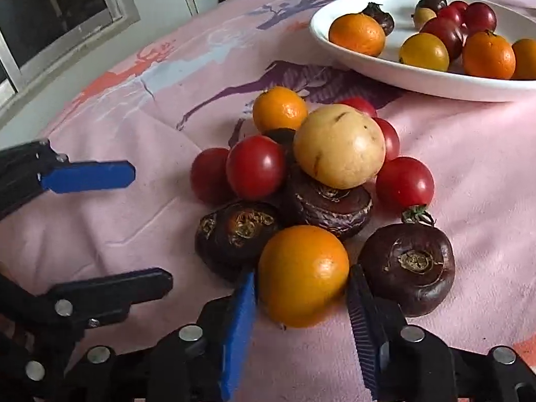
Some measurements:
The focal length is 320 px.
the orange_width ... 1.3 in
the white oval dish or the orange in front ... the orange
